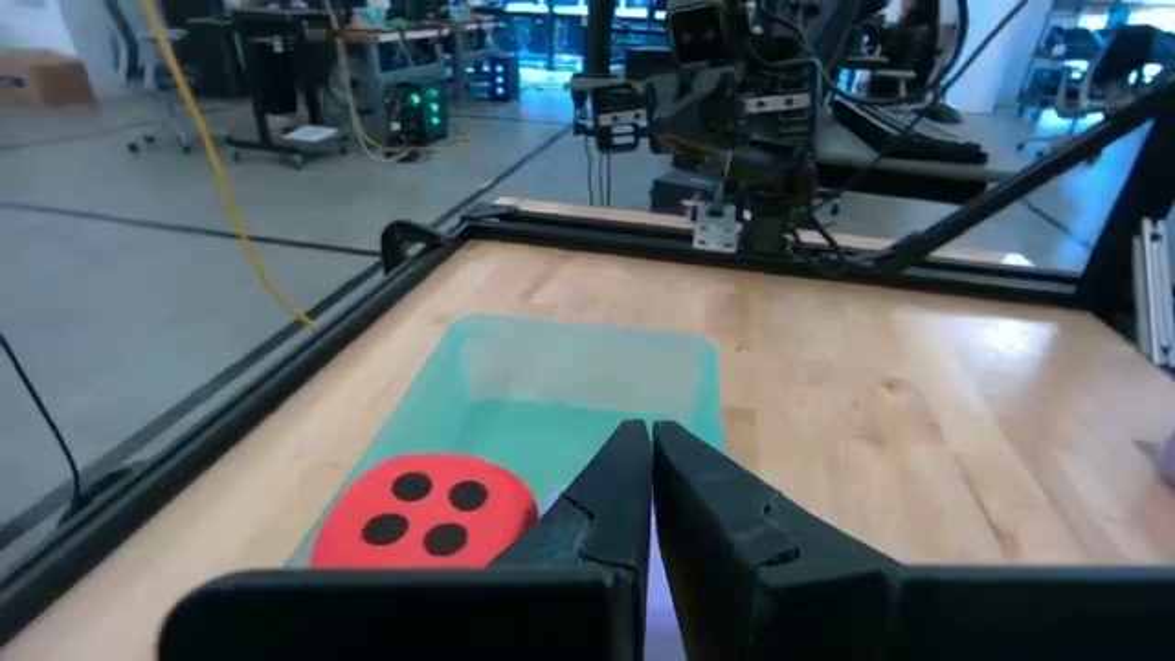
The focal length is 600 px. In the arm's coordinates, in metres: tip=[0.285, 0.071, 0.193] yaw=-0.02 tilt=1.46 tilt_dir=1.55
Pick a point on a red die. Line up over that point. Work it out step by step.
Red die: pixel (423, 518)
Going straight down, the gripper lands: below the image
Gap right in the image ≈ -0.076 m
Gap up in the image ≈ 0.094 m
Image right, in the arm's axes = (cos(yaw), sin(yaw)) = (cos(-0.02), sin(-0.02)) = (1.000, -0.020)
Image up, in the arm's axes = (-sin(yaw), cos(yaw)) = (0.020, 1.000)
Move = gap right × image right + gap up × image up = -0.076 × (1.000, -0.020) + 0.094 × (0.020, 1.000) = (-0.074, 0.096) m
Goal = tip + move = (0.285, 0.071) + (-0.074, 0.096) = (0.211, 0.167) m
Distance to move = √((-0.074)² + 0.096²) = 0.121 m
Lined up already (within 0.02 m)? 0.121 ≥ 0.02, so no
